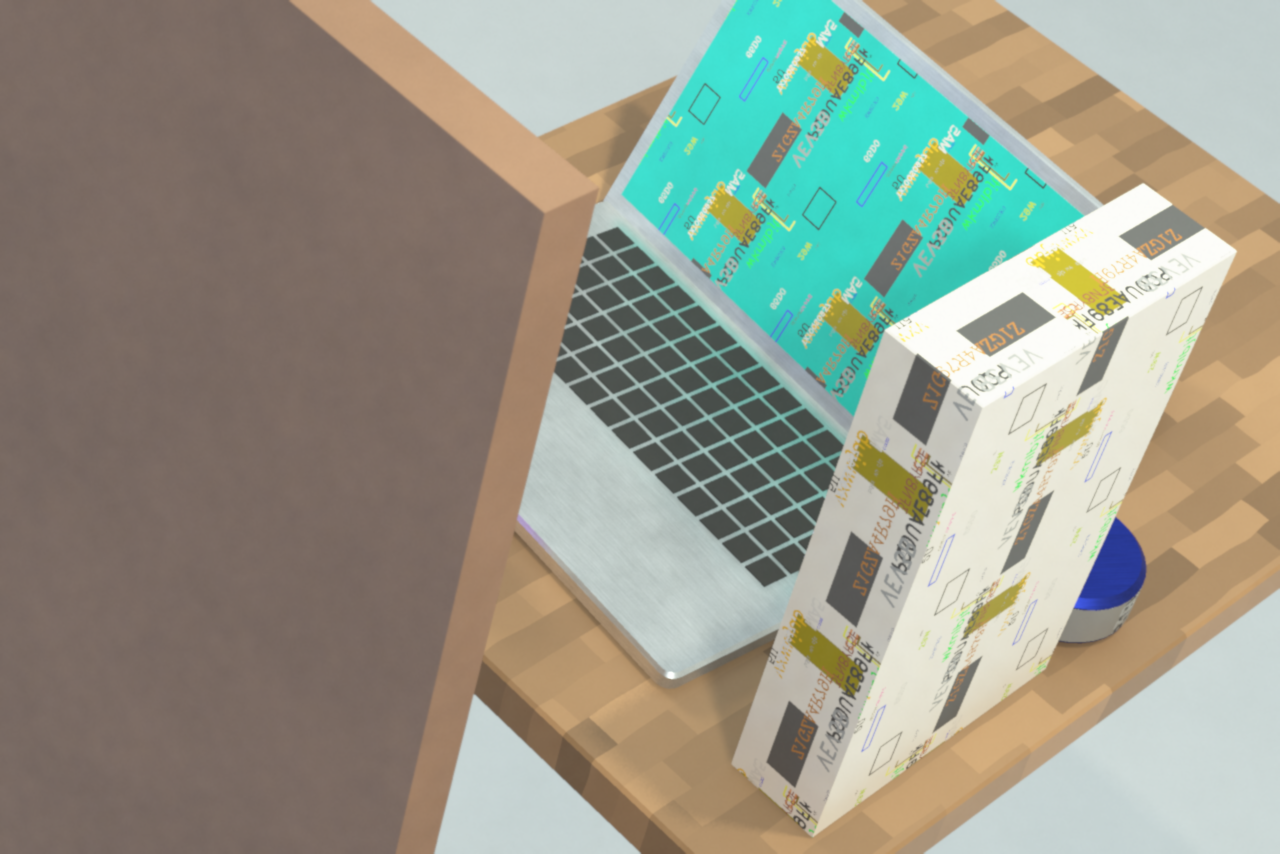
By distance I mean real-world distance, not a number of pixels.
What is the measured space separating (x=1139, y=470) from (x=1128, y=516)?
4.1cm

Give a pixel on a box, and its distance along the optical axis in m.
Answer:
(975, 499), 1.217 m

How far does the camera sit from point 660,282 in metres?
1.608

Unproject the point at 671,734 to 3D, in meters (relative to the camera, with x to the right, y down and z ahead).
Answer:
(0.016, 0.152, 1.380)

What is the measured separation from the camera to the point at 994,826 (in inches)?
92.44

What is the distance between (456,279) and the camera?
755 millimetres

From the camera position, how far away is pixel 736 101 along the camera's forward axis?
1.593 meters

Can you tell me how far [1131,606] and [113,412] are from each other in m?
0.719

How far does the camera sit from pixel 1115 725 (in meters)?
2.461

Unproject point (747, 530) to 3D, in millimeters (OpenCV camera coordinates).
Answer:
(57, 55, 1477)

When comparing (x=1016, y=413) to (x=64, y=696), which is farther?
(x=1016, y=413)

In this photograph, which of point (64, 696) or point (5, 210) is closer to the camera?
point (5, 210)

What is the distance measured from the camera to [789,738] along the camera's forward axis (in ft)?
4.370

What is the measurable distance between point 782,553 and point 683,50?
1665 millimetres

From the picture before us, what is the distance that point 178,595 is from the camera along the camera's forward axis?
3.076 ft

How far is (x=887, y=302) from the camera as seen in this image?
1.531m

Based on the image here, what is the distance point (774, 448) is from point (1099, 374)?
1.058 ft
